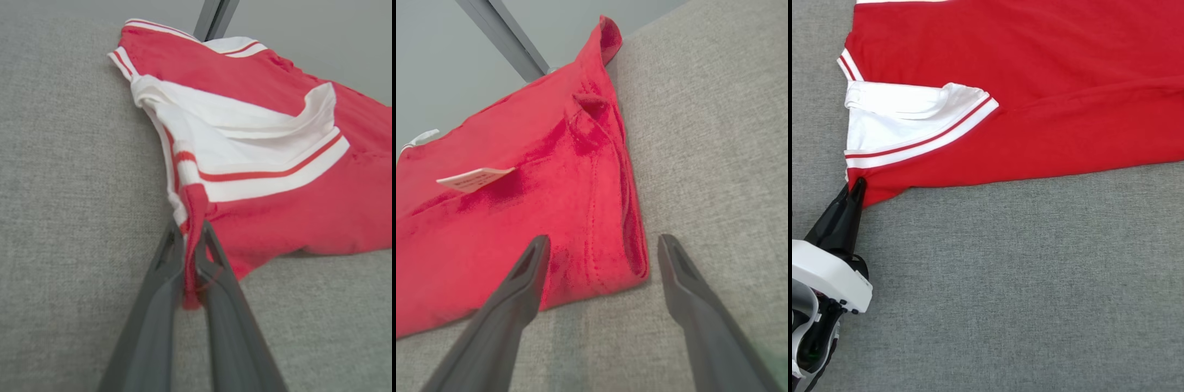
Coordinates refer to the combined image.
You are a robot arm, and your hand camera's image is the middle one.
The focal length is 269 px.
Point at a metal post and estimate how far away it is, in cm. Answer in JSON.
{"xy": [502, 37], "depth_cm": 50.6}
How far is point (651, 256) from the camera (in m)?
0.10
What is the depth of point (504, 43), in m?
0.51
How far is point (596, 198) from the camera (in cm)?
11.6
